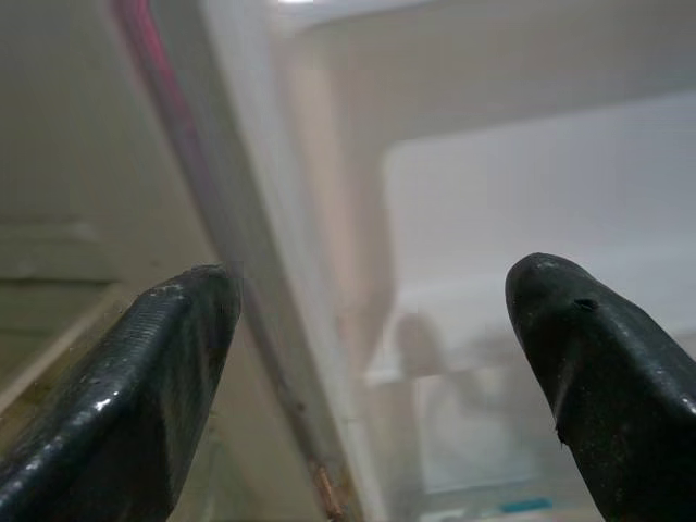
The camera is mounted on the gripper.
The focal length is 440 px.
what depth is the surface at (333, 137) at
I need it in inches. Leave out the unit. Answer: 9.5
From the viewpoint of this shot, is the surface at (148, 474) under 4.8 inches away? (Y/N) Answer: Y
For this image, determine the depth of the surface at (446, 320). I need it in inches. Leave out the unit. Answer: 11.7
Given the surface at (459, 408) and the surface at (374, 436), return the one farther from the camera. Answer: surface at (459, 408)
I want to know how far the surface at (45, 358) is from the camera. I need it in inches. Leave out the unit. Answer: 12.0
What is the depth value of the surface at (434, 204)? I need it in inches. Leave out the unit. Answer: 11.1
